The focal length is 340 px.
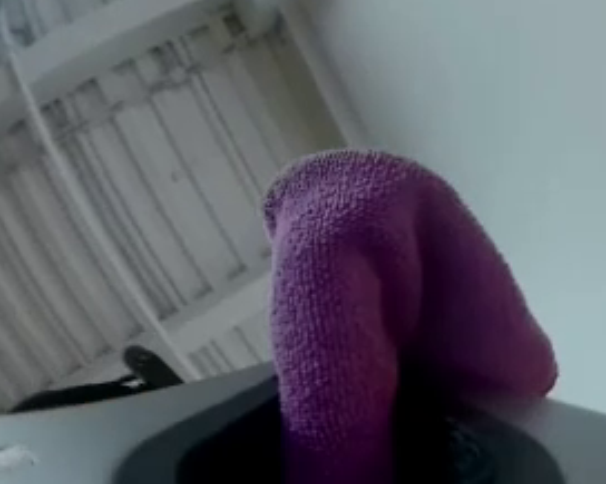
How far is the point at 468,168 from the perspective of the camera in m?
1.108

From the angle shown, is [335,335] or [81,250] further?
[81,250]

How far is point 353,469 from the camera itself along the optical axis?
0.235 feet

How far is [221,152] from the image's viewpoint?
1801 mm

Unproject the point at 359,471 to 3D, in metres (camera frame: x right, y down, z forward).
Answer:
(0.012, 0.054, 0.072)

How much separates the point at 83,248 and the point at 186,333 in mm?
724

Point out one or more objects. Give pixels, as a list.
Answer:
- cloth [370,306]

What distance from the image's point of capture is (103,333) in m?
1.806

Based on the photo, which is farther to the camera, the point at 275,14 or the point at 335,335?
the point at 275,14

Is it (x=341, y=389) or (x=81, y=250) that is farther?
(x=81, y=250)

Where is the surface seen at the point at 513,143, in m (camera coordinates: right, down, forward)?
(0.630, -0.284, 0.862)

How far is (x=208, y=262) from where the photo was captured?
1893 mm

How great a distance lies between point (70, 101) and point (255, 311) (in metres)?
1.472

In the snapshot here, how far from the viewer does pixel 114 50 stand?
1397 mm

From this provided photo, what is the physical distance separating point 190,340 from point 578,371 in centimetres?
179.7

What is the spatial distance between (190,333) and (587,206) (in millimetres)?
1717

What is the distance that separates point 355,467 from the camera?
0.072m

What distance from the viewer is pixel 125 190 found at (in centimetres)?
171.3
